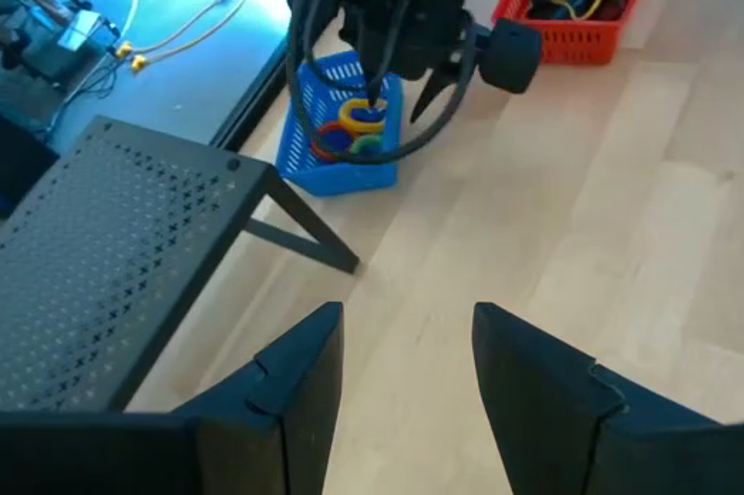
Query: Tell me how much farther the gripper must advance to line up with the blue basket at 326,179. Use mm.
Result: 332 mm
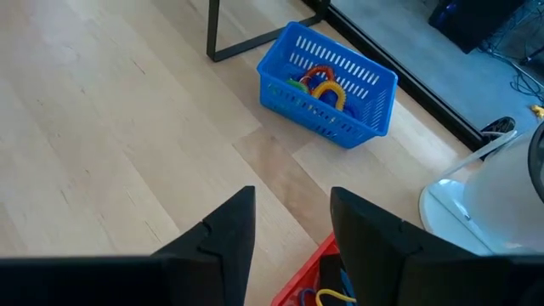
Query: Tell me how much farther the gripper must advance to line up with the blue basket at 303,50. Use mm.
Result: 293 mm
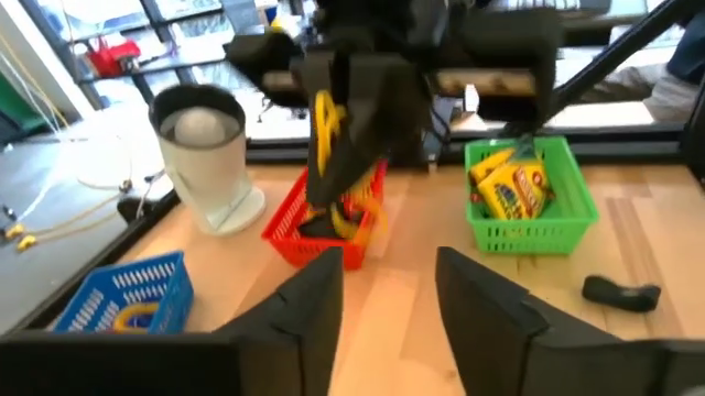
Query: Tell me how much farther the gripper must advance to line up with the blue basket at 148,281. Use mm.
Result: 256 mm
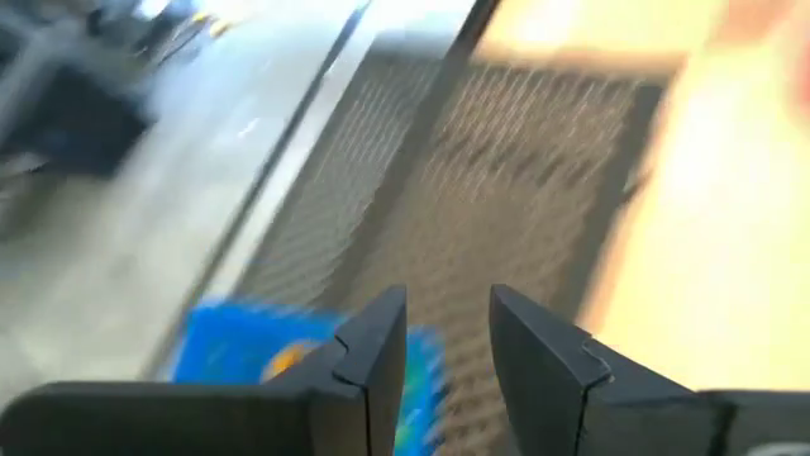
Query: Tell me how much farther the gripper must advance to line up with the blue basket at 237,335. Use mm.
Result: 108 mm
